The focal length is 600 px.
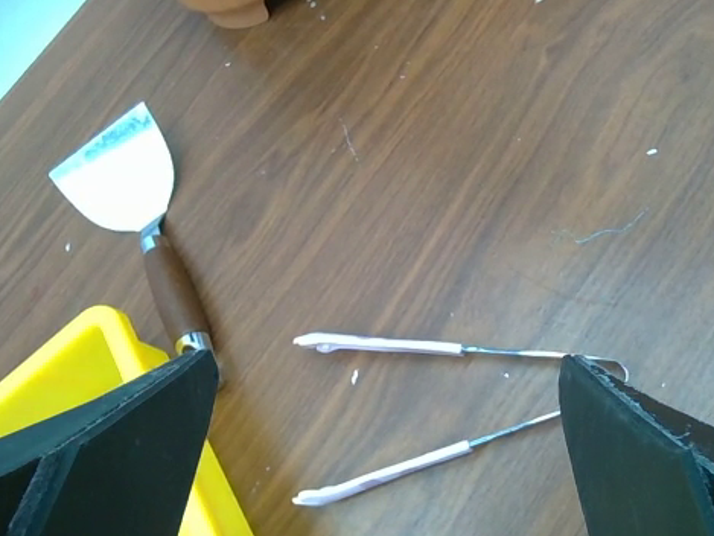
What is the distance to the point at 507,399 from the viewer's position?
306mm

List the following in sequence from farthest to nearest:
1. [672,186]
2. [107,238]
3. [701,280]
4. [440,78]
[107,238] → [440,78] → [672,186] → [701,280]

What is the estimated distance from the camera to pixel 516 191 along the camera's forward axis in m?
0.345

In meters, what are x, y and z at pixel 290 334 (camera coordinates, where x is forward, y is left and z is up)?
(0.374, 0.041, -0.041)

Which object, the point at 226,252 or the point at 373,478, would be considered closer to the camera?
the point at 373,478

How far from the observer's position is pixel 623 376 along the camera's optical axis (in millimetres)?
286

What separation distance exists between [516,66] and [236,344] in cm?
25.4

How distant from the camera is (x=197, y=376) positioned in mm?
139

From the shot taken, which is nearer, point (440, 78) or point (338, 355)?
point (338, 355)

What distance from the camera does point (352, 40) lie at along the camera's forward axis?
44.0 centimetres

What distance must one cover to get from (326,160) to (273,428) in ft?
0.586

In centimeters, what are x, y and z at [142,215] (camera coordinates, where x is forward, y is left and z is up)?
(45.5, 15.7, 3.9)

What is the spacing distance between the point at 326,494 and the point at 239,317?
5.31 inches

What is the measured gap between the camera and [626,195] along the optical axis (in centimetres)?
31.7

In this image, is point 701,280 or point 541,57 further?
point 541,57

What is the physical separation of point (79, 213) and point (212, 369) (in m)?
0.390

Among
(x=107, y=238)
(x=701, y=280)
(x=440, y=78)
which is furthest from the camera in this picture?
(x=107, y=238)

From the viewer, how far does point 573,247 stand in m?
0.320

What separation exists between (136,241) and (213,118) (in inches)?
4.34

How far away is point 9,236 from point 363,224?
31.8 cm

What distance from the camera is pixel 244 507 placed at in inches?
13.63

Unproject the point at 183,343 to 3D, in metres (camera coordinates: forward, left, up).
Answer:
(0.375, 0.105, -0.046)

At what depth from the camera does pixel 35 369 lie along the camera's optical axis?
36.4 centimetres
